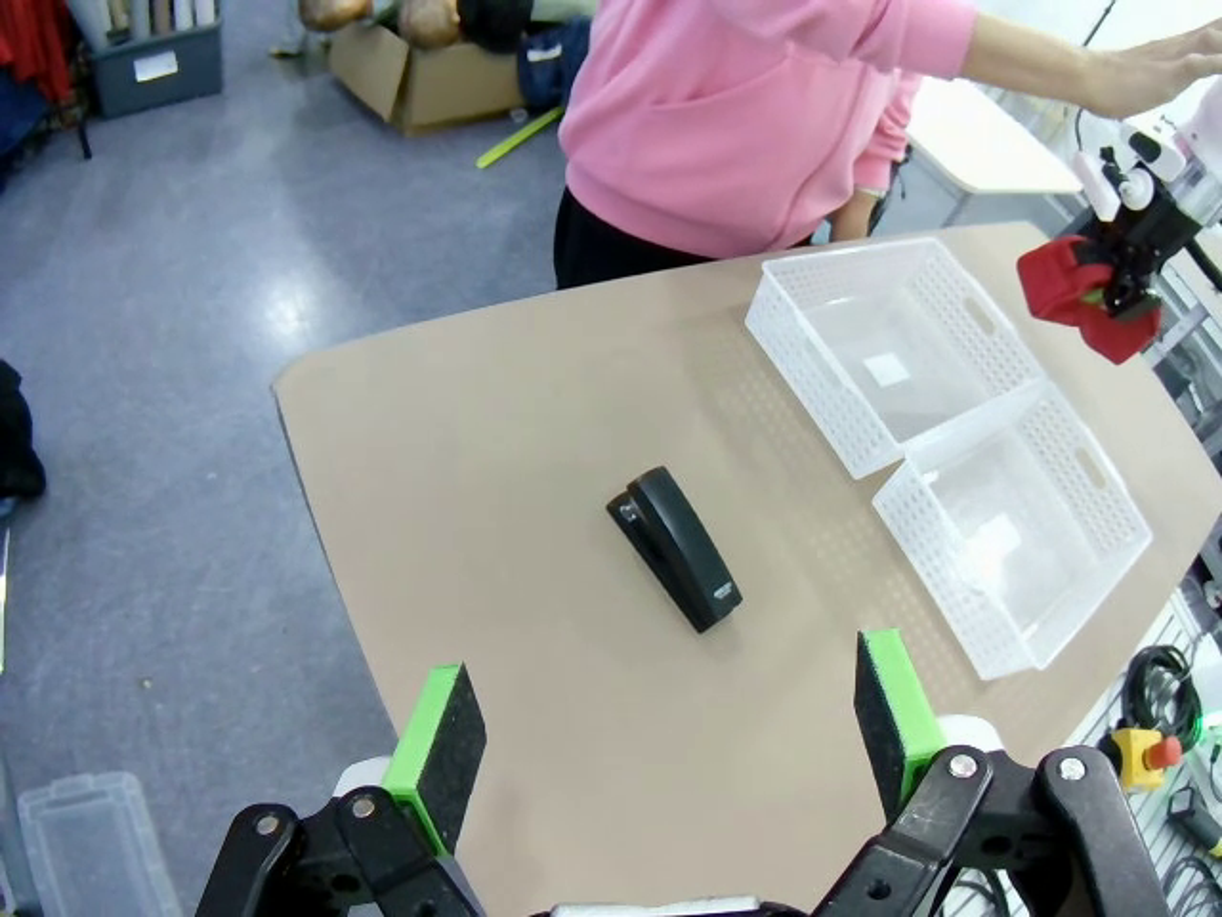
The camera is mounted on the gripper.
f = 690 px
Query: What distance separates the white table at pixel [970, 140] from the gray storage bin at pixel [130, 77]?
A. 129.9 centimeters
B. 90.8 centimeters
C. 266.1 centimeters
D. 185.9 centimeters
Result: C
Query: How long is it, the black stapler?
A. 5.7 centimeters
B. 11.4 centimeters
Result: B
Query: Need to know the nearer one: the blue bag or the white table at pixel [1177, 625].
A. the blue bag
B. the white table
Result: B
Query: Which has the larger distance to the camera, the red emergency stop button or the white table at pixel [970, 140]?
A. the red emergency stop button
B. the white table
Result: B
